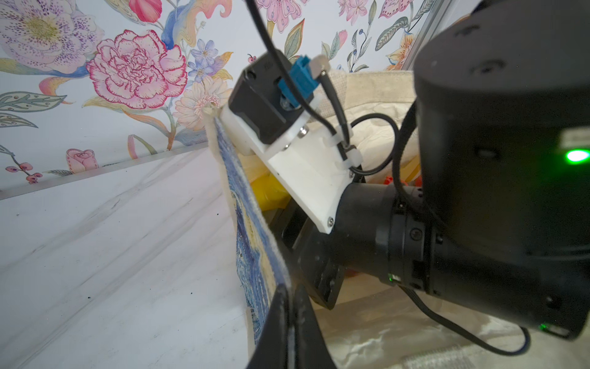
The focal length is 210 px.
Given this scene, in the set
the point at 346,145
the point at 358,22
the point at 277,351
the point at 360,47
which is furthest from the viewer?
the point at 360,47

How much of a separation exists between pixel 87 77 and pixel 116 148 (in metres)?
0.14

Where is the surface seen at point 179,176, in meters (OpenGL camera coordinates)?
(-0.242, 0.008, -0.444)

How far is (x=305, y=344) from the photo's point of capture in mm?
63

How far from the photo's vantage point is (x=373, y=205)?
0.406 feet

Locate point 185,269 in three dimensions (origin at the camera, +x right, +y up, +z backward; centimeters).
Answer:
(-17.6, -13.8, -34.2)

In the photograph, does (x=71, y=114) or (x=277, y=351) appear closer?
(x=277, y=351)

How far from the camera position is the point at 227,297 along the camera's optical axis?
1.071ft

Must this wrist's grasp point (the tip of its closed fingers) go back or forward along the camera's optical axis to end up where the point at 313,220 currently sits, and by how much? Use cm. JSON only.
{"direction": "forward", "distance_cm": 3.3}

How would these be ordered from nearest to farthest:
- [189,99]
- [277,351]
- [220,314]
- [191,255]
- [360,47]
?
[277,351]
[220,314]
[191,255]
[189,99]
[360,47]

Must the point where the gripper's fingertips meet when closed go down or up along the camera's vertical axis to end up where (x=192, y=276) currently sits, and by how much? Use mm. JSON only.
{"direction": "down", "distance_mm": 97}

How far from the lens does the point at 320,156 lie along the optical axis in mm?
129

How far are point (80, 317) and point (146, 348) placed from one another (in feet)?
0.34

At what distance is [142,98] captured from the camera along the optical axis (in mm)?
397

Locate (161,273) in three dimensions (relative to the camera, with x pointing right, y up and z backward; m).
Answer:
(-0.211, -0.141, -0.333)

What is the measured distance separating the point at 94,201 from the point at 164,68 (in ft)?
0.87

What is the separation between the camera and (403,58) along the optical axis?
26.56 inches

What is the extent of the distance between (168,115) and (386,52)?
62.5 cm

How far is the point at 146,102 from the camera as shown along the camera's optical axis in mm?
405

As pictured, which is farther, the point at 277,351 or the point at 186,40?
the point at 186,40

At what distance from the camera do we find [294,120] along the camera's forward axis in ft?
0.35

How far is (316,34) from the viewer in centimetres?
48.4

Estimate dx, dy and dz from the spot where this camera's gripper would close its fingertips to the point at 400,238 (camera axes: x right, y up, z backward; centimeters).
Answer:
(5.7, 2.1, -1.4)

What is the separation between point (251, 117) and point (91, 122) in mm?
454

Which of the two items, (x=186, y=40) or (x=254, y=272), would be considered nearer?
(x=254, y=272)

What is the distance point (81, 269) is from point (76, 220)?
0.09 metres

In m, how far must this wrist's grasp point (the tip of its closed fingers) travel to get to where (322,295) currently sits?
0.06
